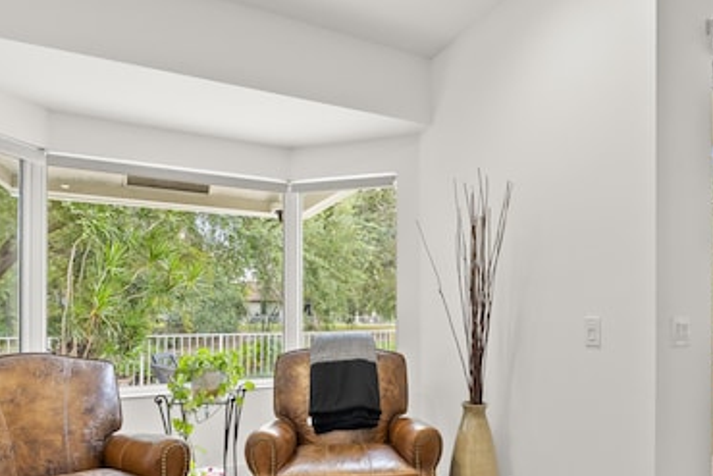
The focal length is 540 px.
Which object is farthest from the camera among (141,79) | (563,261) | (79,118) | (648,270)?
(79,118)

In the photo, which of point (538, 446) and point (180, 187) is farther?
point (180, 187)

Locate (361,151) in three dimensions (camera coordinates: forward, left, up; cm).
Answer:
(378, -5, 57)

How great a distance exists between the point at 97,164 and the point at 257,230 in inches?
41.5

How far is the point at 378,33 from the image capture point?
322cm

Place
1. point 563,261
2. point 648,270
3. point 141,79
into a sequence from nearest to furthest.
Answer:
point 648,270 < point 563,261 < point 141,79

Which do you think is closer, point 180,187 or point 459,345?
point 459,345

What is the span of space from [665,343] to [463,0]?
1.96 meters

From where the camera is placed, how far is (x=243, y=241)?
155 inches

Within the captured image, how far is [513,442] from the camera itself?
8.28ft

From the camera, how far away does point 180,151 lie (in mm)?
3698

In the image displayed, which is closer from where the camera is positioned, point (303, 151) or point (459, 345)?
point (459, 345)

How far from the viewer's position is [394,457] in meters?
2.40

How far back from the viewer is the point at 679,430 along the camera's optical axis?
1892 mm

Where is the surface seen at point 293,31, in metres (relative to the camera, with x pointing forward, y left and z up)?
(3.11, 0.32, 1.09)

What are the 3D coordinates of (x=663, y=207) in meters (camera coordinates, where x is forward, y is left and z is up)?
(1.95, -1.14, 0.11)

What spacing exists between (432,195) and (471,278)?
824mm

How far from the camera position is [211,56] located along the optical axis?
2883 mm

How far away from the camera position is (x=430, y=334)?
3.30 meters

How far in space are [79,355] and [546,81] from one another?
3.04 meters

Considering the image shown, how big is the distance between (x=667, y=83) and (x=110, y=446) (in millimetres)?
2717

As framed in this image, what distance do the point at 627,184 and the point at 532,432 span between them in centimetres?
119

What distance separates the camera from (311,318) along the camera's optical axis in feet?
12.8
